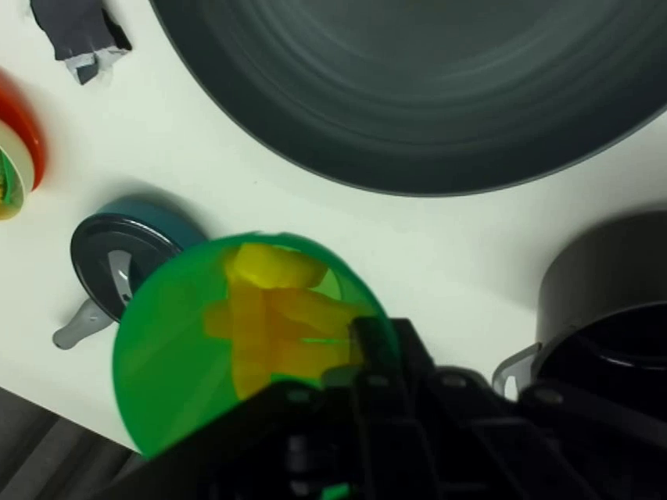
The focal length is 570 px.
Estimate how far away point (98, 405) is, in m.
0.568
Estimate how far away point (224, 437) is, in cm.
10.7
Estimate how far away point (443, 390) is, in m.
0.124
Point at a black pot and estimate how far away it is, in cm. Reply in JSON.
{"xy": [632, 266], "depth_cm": 25.4}
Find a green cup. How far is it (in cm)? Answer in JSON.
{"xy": [177, 366], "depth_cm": 17.8}
